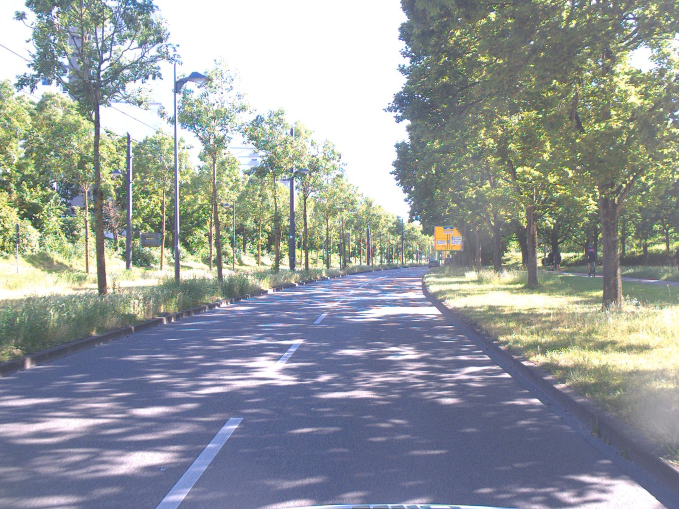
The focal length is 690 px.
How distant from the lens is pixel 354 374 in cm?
881

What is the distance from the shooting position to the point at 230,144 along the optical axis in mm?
25383

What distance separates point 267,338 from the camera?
12.5 metres

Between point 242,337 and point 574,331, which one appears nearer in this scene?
point 574,331

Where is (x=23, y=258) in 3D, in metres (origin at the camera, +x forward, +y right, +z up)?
(51.62, -23.22, -0.32)

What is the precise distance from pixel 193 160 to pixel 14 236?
14561mm

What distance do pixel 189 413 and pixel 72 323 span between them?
19.8 feet

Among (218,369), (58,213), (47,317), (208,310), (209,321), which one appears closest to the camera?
(218,369)

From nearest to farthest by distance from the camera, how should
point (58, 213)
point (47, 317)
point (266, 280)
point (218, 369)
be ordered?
point (218, 369) < point (47, 317) < point (266, 280) < point (58, 213)

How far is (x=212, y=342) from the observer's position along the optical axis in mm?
12020

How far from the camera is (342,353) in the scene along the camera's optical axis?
10757 millimetres

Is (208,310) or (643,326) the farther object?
(208,310)

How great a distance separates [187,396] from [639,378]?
4948 mm

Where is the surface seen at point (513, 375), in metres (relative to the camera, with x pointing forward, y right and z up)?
(8.65, 2.21, -1.47)

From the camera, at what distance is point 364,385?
8177mm

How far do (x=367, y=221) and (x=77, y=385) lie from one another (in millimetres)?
70718

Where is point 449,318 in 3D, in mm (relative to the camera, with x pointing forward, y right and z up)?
(16540, 2677, -1486)

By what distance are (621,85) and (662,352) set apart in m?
7.91

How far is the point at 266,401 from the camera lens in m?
7.17

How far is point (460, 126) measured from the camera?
2322 centimetres

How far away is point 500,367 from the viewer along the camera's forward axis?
30.7 feet

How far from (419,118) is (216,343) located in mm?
9417
